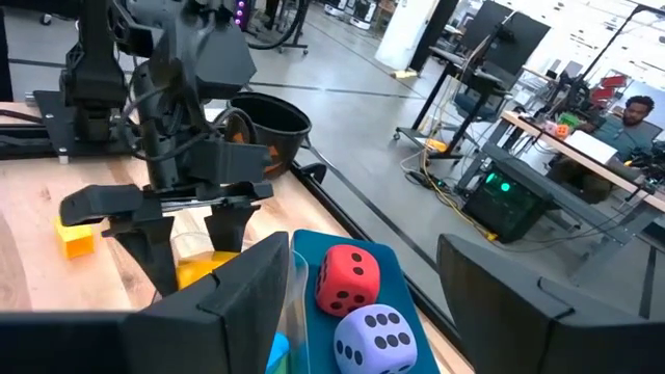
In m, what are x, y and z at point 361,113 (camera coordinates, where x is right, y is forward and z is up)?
(0.362, 4.289, 0.967)

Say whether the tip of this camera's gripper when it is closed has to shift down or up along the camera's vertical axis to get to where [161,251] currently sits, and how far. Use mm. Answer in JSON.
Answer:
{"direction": "down", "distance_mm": 31}

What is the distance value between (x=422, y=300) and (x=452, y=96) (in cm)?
368.9

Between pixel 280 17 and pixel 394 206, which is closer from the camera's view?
pixel 394 206

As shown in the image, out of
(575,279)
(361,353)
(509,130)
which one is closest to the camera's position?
(361,353)

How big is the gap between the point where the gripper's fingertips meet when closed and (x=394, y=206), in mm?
2722

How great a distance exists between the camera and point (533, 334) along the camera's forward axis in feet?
0.205

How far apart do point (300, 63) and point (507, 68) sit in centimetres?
316.9

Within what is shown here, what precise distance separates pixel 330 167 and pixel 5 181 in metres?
2.533

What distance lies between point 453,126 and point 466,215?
4.551ft

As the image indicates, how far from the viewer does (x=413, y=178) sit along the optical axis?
11.019 ft

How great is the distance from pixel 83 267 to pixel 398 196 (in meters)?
2.646

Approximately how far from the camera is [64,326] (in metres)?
0.034

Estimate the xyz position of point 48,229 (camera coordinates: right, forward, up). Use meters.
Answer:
(-0.391, 0.458, -0.054)

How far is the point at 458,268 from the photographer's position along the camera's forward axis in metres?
0.090

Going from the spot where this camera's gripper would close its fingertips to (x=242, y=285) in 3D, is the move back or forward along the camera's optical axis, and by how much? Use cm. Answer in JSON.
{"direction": "back", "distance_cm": 4.1}

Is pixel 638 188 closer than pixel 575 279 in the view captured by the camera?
Yes

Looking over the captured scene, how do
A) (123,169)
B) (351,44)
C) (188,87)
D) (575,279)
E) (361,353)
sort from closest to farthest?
(188,87), (361,353), (123,169), (575,279), (351,44)

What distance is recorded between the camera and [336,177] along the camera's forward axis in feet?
9.422

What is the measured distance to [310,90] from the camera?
4346 millimetres

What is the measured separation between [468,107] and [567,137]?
49.07 inches

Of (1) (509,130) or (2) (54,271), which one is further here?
(1) (509,130)

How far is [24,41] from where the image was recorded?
282.3cm

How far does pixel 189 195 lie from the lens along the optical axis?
29.3 cm

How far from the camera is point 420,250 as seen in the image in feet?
7.910

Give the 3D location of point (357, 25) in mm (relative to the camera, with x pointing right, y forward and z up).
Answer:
(506, 6698, 3284)

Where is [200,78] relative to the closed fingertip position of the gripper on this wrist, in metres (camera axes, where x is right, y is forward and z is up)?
(-0.104, 0.127, 0.097)
